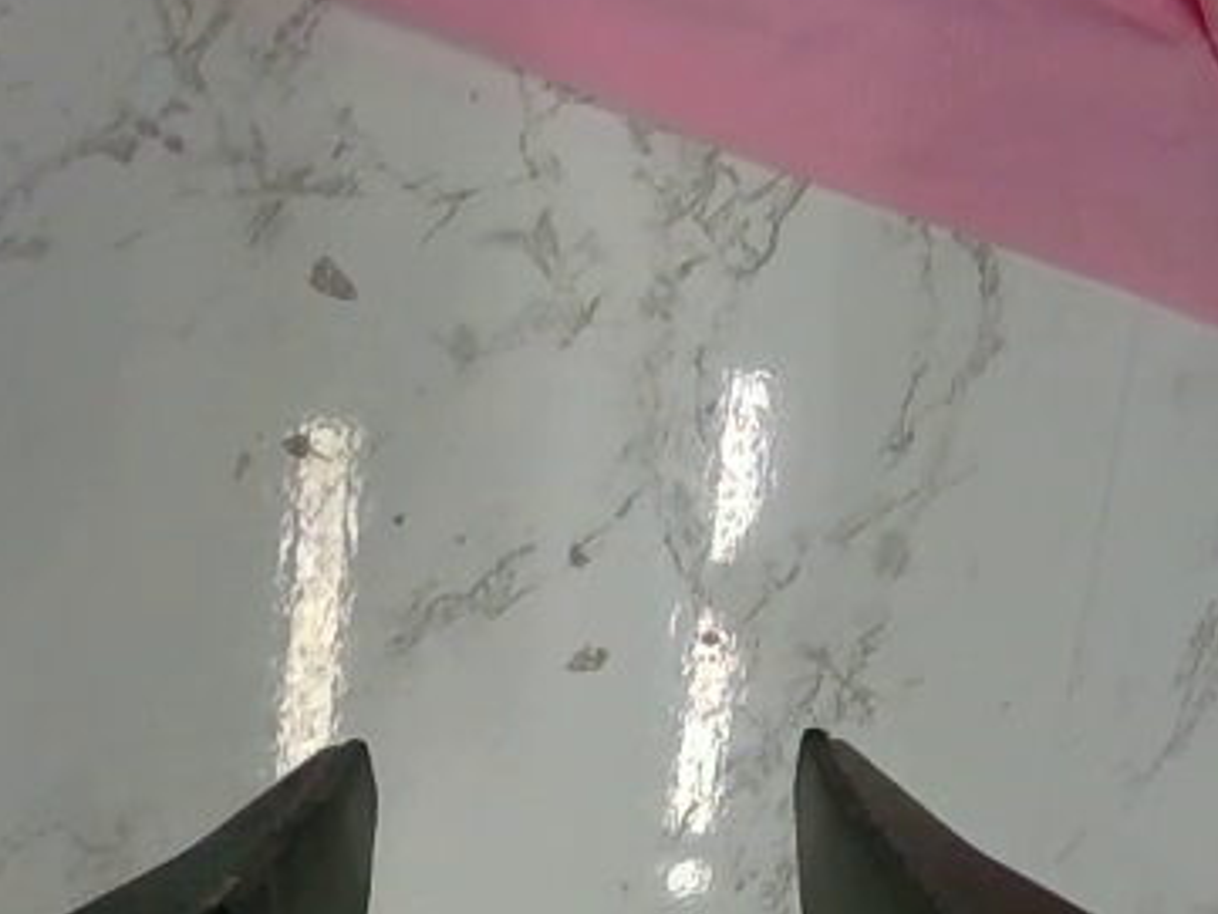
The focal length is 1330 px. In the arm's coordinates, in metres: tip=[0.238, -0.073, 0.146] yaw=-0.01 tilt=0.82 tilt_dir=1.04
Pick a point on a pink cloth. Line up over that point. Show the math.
Pink cloth: pixel (973, 5)
Where the gripper would land: (262, 580)
Error right in the image ~ 0.181 m
Error up in the image ~ 0.130 m
Image right, in the arm's axes = (cos(yaw), sin(yaw)) = (cos(-0.01), sin(-0.01)) = (1.000, -0.010)
Image up, in the arm's axes = (-sin(yaw), cos(yaw)) = (0.010, 1.000)
Move = error right * image right + error up * image up = 0.181 * (1.000, -0.010) + 0.130 * (0.010, 1.000) = (0.182, 0.128) m
Target = tip + move = (0.238, -0.073) + (0.182, 0.128) = (0.420, 0.055) m
Distance to move = sqrt(0.182**2 + 0.128**2) = 0.223 m
Lined up already (within 0.02 m)? 0.223 >= 0.02, so no
